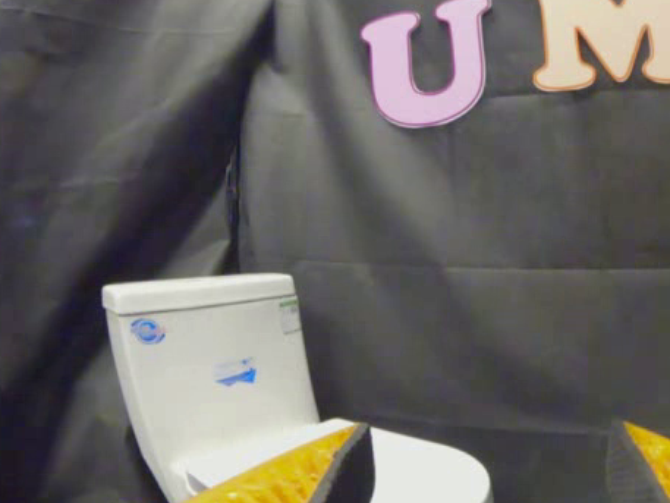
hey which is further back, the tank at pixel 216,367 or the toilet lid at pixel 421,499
tank
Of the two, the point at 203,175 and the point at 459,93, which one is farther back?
point at 203,175
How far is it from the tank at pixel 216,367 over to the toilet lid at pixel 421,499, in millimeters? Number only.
407
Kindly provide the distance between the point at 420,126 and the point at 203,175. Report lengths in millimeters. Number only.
504
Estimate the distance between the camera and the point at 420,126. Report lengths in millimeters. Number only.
890
